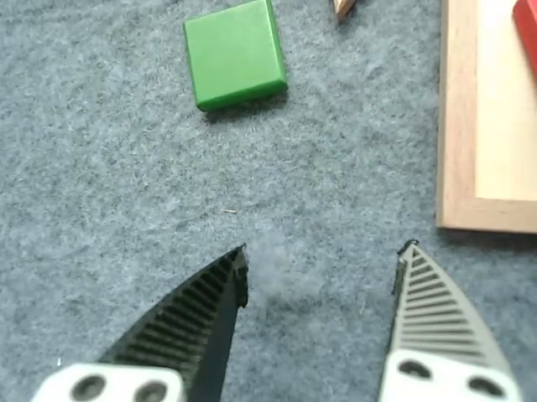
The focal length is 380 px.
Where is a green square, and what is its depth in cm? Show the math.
Position in the image: (236, 59)
Edges: (189, 63), (280, 45)
Size in pixels = sqrt((280 - 189)**2 + (63 - 45)**2) = 93 px
Real size ~ 3.5 cm
Distance from the camera = focal length * real size / size in pixels = 380 * 3.5 / 93 = 14.3 cm
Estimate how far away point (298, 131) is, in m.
0.14
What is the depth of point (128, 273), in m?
0.15
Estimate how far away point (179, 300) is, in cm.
10.0
